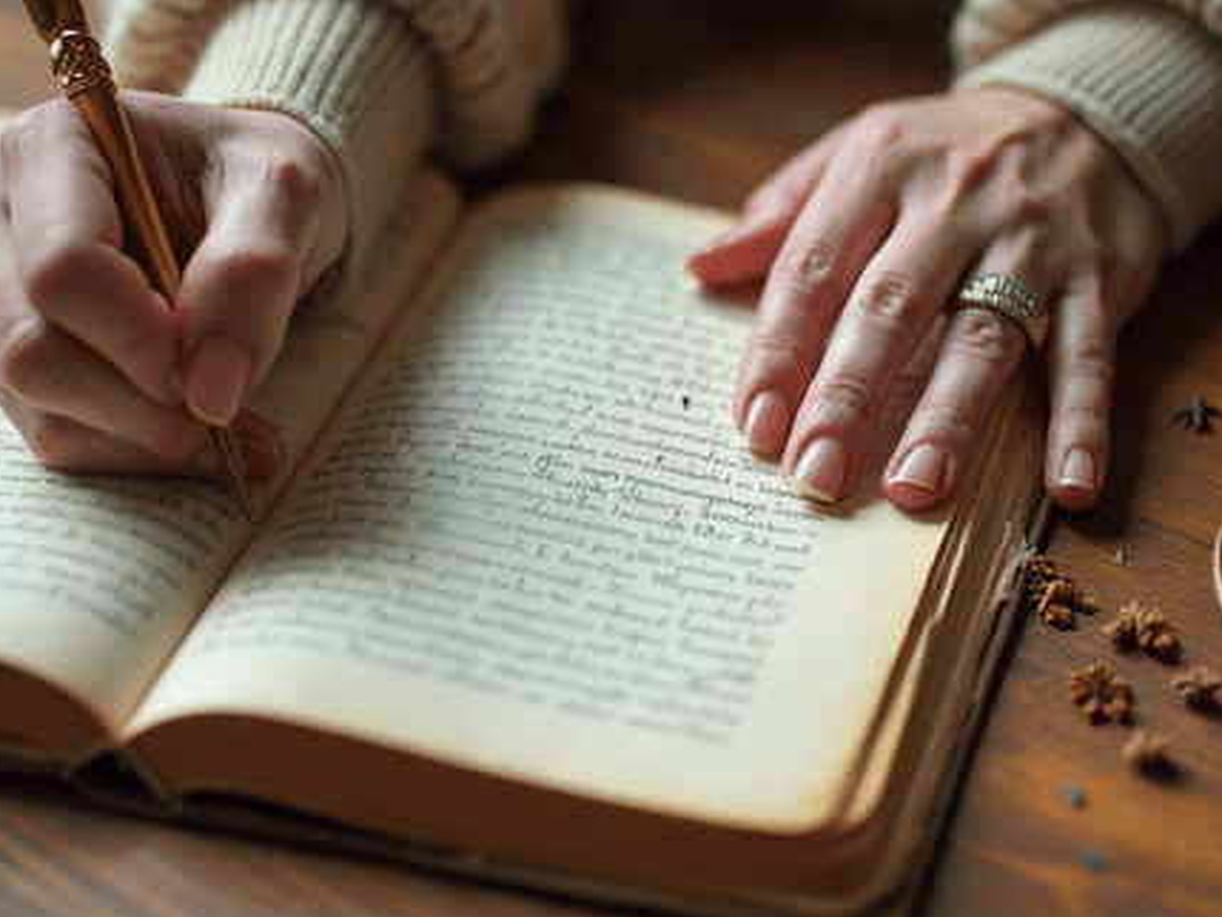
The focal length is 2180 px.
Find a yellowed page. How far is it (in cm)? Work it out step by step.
Pixel: (571, 545)
Edges: (309, 471), (901, 636)
Size in the image = √((901 - 309)² + (636 - 471)²) = 615 px
Actual size ≈ 12.5 cm
Distance = focal length × actual size / size in the image = 2180 × 12.5 / 615 = 44.3 cm
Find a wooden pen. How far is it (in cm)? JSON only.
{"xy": [86, 81], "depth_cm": 44.6}
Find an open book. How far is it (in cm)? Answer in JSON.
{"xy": [400, 573], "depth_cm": 43.7}
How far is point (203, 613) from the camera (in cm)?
43.7
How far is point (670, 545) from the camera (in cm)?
44.9
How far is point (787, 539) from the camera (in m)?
0.45
